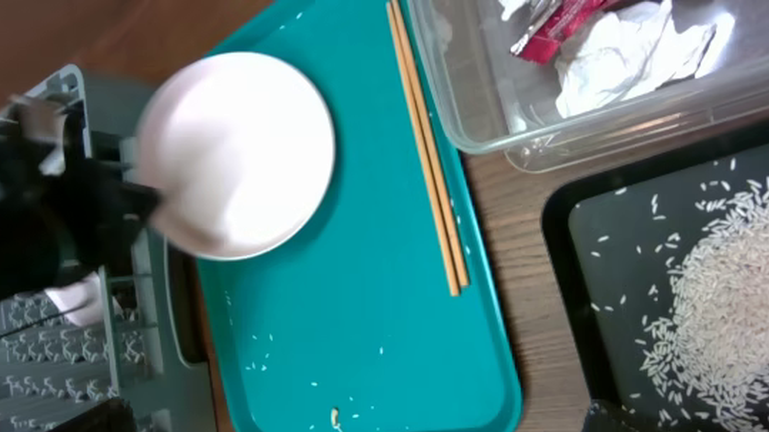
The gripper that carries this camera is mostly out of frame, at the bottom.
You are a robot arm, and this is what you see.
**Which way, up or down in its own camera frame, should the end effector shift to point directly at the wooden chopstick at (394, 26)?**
Up.

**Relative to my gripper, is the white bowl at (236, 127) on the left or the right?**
Left.

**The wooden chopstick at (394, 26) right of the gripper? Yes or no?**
Yes.

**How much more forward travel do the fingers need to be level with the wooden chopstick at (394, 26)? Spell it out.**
Thirty-four centimetres.

